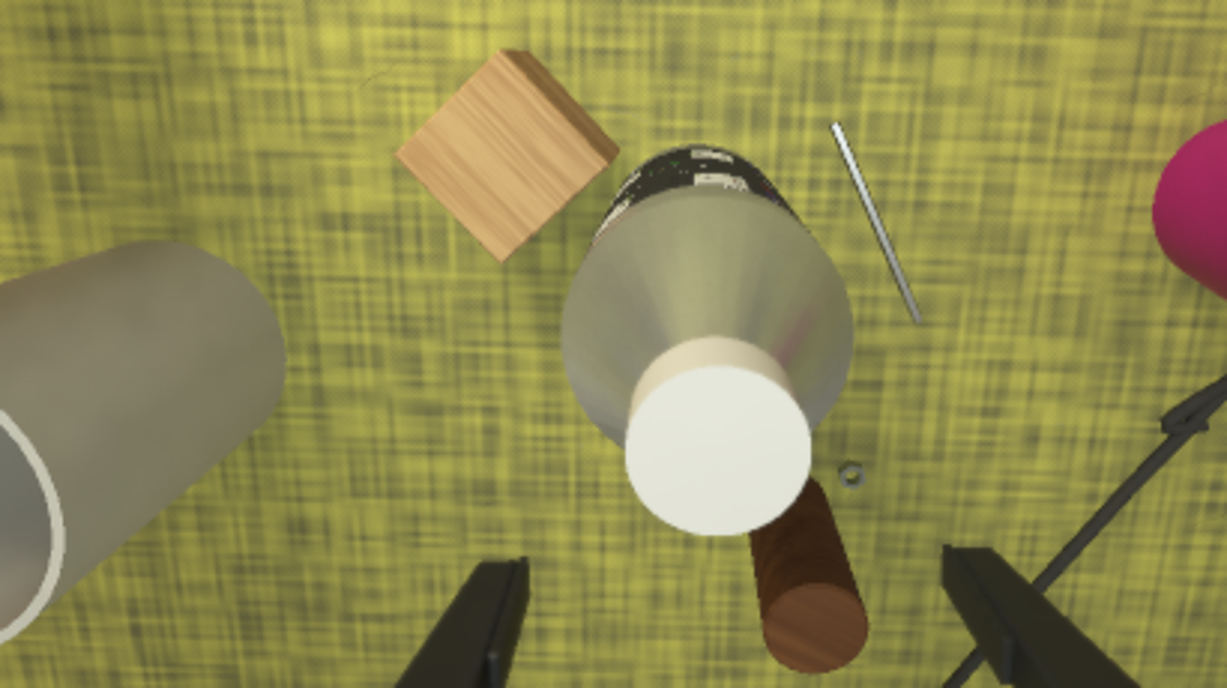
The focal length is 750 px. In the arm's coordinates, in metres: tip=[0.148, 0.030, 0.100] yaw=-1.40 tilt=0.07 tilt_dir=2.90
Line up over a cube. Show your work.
Cube: pixel (507, 151)
Spot straight below the gripper: (732, 531)
Offset right in the image ≈ -0.061 m
Offset up in the image ≈ 0.051 m
Image right, in the arm's axes = (cos(yaw), sin(yaw)) = (cos(-1.40), sin(-1.40)) = (0.170, -0.985)
Image up, in the arm's axes = (-sin(yaw), cos(yaw)) = (0.985, 0.170)
Move = offset right × image right + offset up × image up = -0.061 × (0.170, -0.985) + 0.051 × (0.985, 0.170) = (0.040, 0.069) m
New position = tip + move = (0.148, 0.030) + (0.040, 0.069) = (0.188, 0.099) m
Distance to move = √(0.040² + 0.069²) = 0.080 m
Lined up to begin with (within 0.02 m)? 0.080 ≥ 0.02, so no
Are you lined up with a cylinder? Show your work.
Cylinder: pixel (806, 587)
Spot straight below the gripper: (732, 531)
Offset right in the image ≈ 0.030 m
Offset up in the image ≈ -0.086 m
Image right, in the arm's axes = (cos(yaw), sin(yaw)) = (cos(-1.40), sin(-1.40)) = (0.170, -0.985)
Image up, in the arm's axes = (-sin(yaw), cos(yaw)) = (0.985, 0.170)
Move = offset right × image right + offset up × image up = 0.030 × (0.170, -0.985) + (-0.086) × (0.985, 0.170) = (-0.080, -0.044) m
New position = tip + move = (0.148, 0.030) + (-0.080, -0.044) = (0.068, -0.014) m
Distance to move = √((-0.080)² + (-0.044)²) = 0.091 m
Lined up (within 0.02 m)? 0.091 ≥ 0.02, so no
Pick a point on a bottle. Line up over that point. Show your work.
Bottle: pixel (701, 282)
Spot straight below the gripper: (732, 531)
Offset right in the image ≈ -0.004 m
Offset up in the image ≈ 0.034 m
Image right, in the arm's axes = (cos(yaw), sin(yaw)) = (cos(-1.40), sin(-1.40)) = (0.170, -0.985)
Image up, in the arm's axes = (-sin(yaw), cos(yaw)) = (0.985, 0.170)
Move = offset right × image right + offset up × image up = -0.004 × (0.170, -0.985) + 0.034 × (0.985, 0.170) = (0.033, 0.010) m
New position = tip + move = (0.148, 0.030) + (0.033, 0.010) = (0.181, 0.040) m
Distance to move = √(0.033² + 0.010²) = 0.034 m
Lined up to begin with (within 0.02 m)? 0.034 ≥ 0.02, so no
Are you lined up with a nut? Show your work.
Nut: pixel (857, 480)
Spot straight below the gripper: (732, 531)
Offset right in the image ≈ 0.061 m
Offset up in the image ≈ -0.089 m, after correcting for the viewing angle (in raw pixels, the point is above the landing spot)
Image right, in the arm's axes = (cos(yaw), sin(yaw)) = (cos(-1.40), sin(-1.40)) = (0.170, -0.985)
Image up, in the arm's axes = (-sin(yaw), cos(yaw)) = (0.985, 0.170)
Move = offset right × image right + offset up × image up = 0.061 × (0.170, -0.985) + (-0.089) × (0.985, 0.170) = (-0.077, -0.075) m
New position = tip + move = (0.148, 0.030) + (-0.077, -0.075) = (0.071, -0.045) m
Distance to move = √((-0.077)² + (-0.075)²) = 0.107 m
Lined up (within 0.02 m)? 0.107 ≥ 0.02, so no
